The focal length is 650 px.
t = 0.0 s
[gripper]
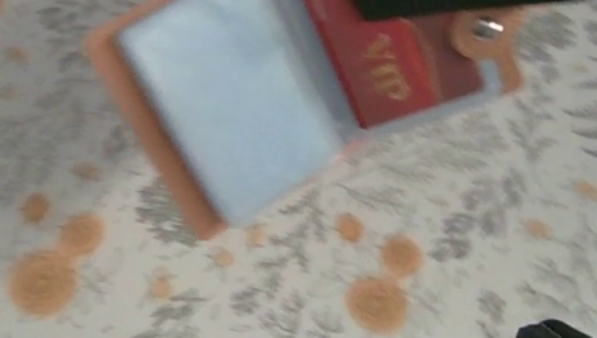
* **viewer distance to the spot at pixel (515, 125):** 54.7cm
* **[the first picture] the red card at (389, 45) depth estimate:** 26.9cm
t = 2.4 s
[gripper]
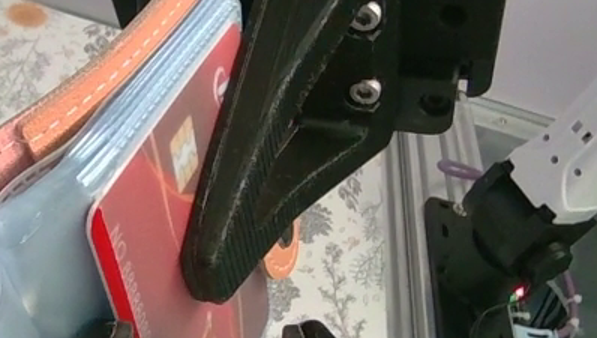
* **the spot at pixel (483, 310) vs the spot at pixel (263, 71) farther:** the spot at pixel (483, 310)
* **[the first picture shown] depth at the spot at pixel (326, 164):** 28.7cm
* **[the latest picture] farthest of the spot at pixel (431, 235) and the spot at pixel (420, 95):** the spot at pixel (431, 235)
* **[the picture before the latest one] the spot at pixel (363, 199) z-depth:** 48.7cm
